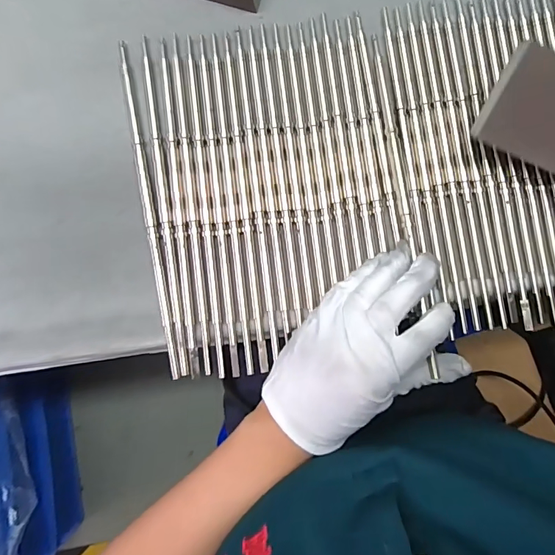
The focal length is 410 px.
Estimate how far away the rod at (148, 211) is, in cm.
31.1
